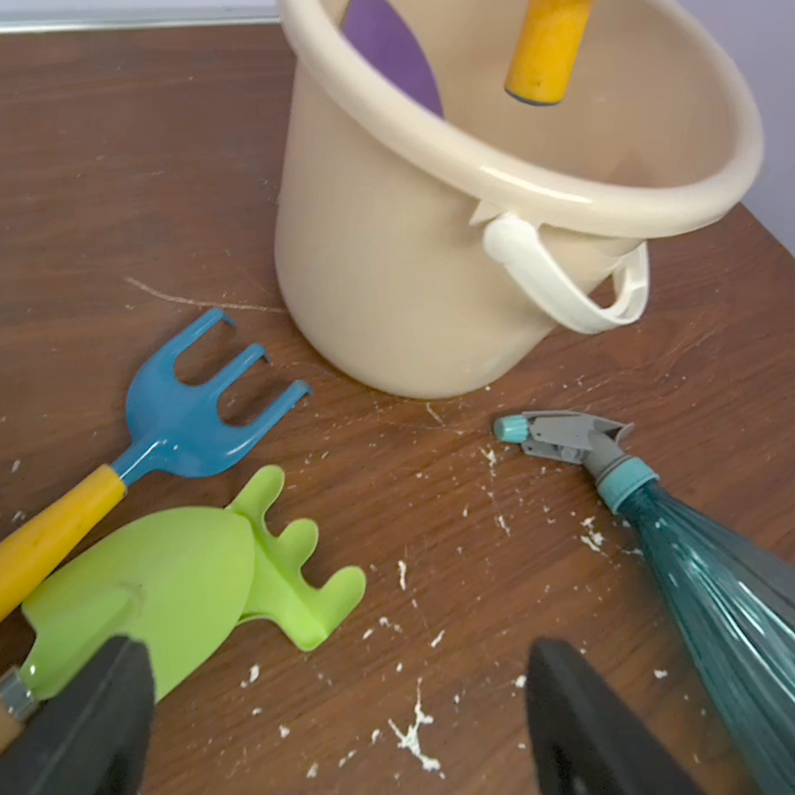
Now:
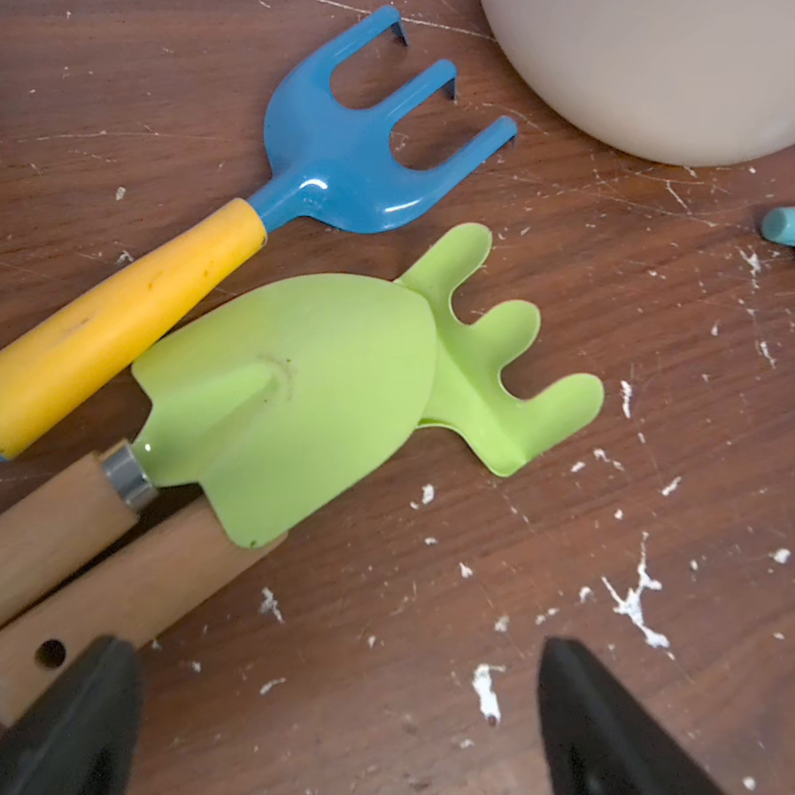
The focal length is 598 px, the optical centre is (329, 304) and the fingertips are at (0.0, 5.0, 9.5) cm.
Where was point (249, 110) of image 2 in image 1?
[116, 388]
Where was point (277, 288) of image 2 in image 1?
[136, 525]
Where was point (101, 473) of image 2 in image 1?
out of view
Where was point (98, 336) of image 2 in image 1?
out of view
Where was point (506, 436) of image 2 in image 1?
[312, 617]
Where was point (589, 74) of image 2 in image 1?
[350, 348]
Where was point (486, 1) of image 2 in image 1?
[284, 296]
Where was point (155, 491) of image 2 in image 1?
[36, 704]
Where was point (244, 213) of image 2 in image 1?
[108, 476]
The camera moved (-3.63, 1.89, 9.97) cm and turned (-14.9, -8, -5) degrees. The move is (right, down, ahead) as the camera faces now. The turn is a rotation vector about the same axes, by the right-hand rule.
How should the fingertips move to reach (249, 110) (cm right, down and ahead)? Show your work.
In image 1: (116, 388)
Lens distortion: small, but non-square pixels can throw off triangulation
Depth ≈ 23.3 cm
Right of the camera ≈ -3.2 cm
Down from the camera ≈ -7.1 cm
From the fingertips = (right, down, depth) - fingertips = (-3.2, -7.1, 23.3) - (0.0, 5.0, 9.5) = (-3.2, -12.1, 13.8) cm
If I closed now, would that point be between the fingertips? no
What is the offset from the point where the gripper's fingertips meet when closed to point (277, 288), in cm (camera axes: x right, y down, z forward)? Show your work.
In image 1: (136, 525)
Lens distortion: small, but non-square pixels can throw off triangulation
Depth ≈ 20.1 cm
Right of the camera = (x - centre x) × depth / focal length = (277 - 329) × 20.1 / 598 = -1.7 cm
Down from the camera = (y - centre y) × depth / focal length = (288 - 304) × 20.1 / 598 = -0.5 cm
From the fingertips = (right, down, depth) - fingertips = (-1.7, -0.5, 20.1) - (0.0, 5.0, 9.5) = (-1.7, -5.5, 10.6) cm
If I closed now, would that point be between the fingertips? no
